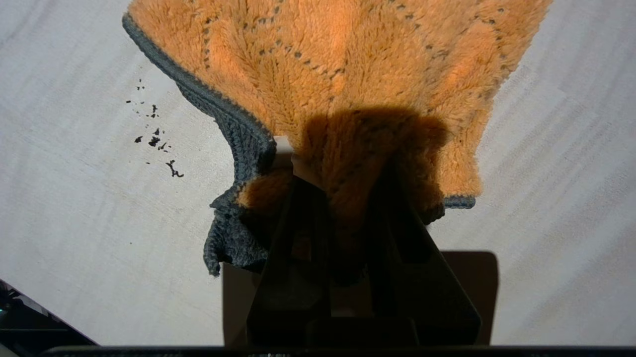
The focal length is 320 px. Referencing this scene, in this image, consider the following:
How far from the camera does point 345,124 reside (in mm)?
101

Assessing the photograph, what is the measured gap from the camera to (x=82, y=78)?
5.28 inches

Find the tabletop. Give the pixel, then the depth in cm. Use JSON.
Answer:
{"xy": [74, 222], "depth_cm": 14.3}

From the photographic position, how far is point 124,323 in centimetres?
15.0

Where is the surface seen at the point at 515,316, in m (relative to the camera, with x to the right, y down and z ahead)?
(0.082, 0.057, 0.133)

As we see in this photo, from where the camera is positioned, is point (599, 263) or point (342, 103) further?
point (599, 263)

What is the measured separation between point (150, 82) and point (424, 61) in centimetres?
10.8

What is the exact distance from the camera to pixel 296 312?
0.227 feet

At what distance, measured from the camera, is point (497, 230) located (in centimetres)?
12.9

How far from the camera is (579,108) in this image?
0.395 feet

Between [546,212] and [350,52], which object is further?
[546,212]

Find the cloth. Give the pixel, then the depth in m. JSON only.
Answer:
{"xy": [343, 74], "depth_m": 0.103}

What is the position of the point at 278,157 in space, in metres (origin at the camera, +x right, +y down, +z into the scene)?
(-0.014, -0.008, 0.111)

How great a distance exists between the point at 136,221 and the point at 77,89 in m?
0.062

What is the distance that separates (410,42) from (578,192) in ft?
0.297

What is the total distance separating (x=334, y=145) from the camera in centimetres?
10.1

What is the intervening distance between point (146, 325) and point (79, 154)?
0.273 feet

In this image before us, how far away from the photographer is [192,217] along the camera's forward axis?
139 millimetres
